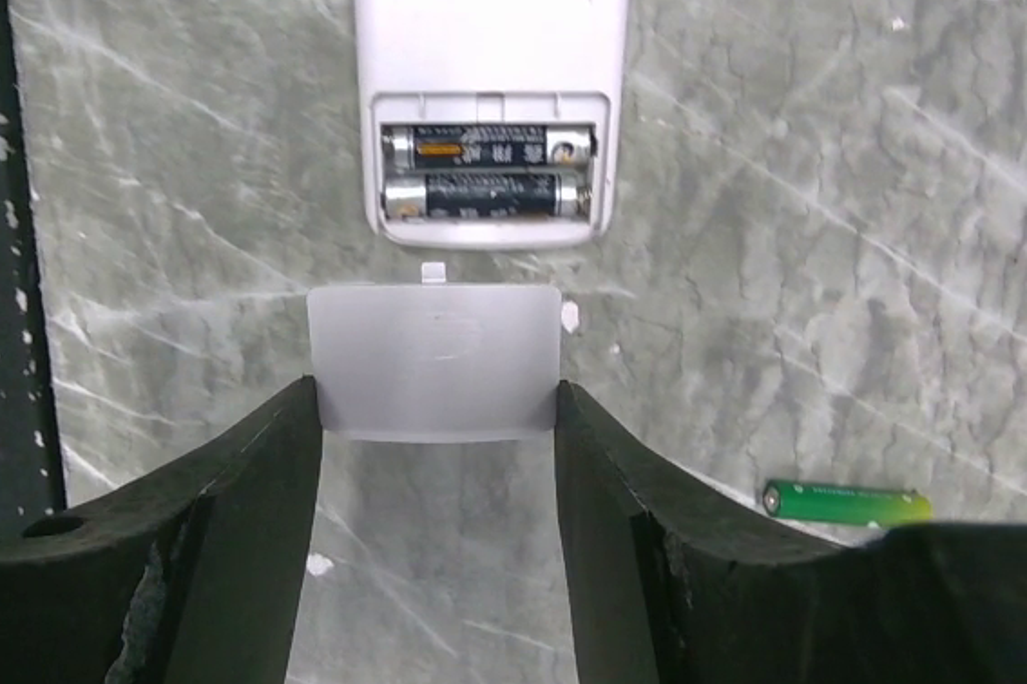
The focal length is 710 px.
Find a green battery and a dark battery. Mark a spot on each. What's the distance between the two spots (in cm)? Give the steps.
Green battery: at (806, 502), depth ≈ 19.2 cm
Dark battery: at (441, 194), depth ≈ 15.6 cm
Gap across the image ≈ 12.5 cm
Depth gap = 19.2 - 15.6 = 3.6 cm
Total distance = sqrt(gap across the image^2 + depth gap^2) = sqrt(12.5^2 + 3.6^2) = 13.0 cm
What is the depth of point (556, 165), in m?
0.156
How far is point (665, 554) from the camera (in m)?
0.066
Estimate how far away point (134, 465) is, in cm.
19.9
